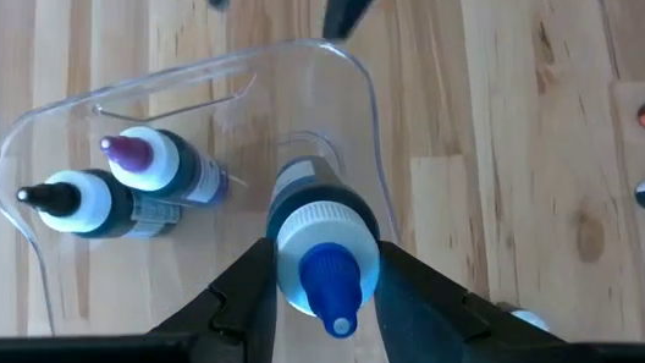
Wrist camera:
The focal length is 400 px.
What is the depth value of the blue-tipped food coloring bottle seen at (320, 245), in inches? 3.8 inches
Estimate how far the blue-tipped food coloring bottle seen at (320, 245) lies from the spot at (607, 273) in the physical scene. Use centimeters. 24.5 centimeters
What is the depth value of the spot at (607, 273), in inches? 10.1 inches
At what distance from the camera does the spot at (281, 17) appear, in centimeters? 28.3 centimeters
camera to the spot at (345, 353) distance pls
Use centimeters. 25.1 centimeters
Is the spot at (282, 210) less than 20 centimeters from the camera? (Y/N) Y
